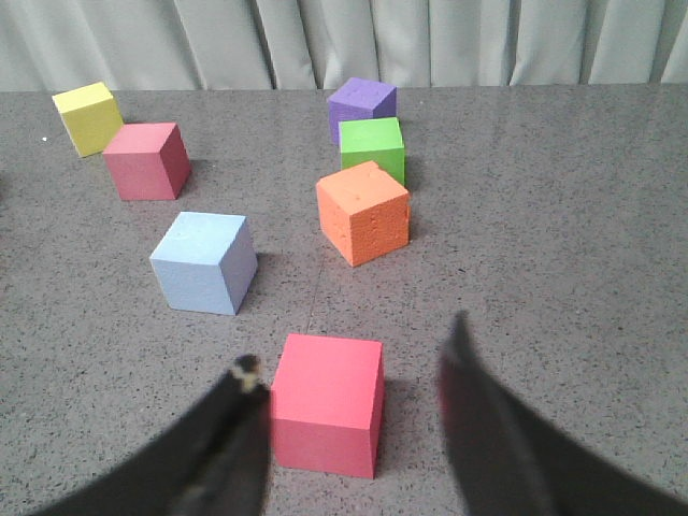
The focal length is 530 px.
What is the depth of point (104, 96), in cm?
63.7
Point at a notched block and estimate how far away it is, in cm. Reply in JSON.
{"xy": [363, 209], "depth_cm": 43.7}
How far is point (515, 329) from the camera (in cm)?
40.8
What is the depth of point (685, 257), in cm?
45.2
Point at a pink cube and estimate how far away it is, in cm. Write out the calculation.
Location: (328, 386)
Opposite edges: (320, 471), (332, 337)
Apparent size = sqrt((332 - 320)^2 + (471 - 337)^2) = 135 px
Physical size: about 8.3 cm
Distance = focal length * physical size / apparent size = 530 * 8.3 / 135 = 32.6 cm
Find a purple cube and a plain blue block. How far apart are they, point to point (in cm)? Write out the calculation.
Purple cube: at (363, 99), depth: about 58.6 cm
Plain blue block: at (204, 262), depth: about 40.6 cm
Difference across the image: about 21.7 cm
Depth difference = 58.6 - 40.6 = 18.0 cm
Total distance = sqrt(difference across the image^2 + depth difference^2) = sqrt(21.7^2 + 18.0^2) = 28.2 cm
